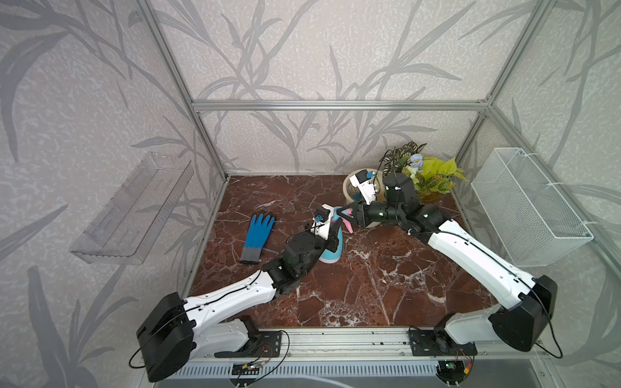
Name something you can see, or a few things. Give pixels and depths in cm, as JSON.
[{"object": "blue gardening glove", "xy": [260, 228], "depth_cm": 100.9}, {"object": "white wire mesh basket", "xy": [537, 230], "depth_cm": 62.2}]
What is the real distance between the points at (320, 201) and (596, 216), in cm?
89.0
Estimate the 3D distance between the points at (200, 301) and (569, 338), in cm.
97.1
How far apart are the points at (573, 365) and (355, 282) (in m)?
0.633
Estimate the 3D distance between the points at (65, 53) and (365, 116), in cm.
89.9
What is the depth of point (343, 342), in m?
0.766
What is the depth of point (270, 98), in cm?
96.1
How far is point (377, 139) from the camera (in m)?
1.123
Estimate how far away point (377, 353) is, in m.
0.742
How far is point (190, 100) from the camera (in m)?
0.937
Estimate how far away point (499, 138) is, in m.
0.940
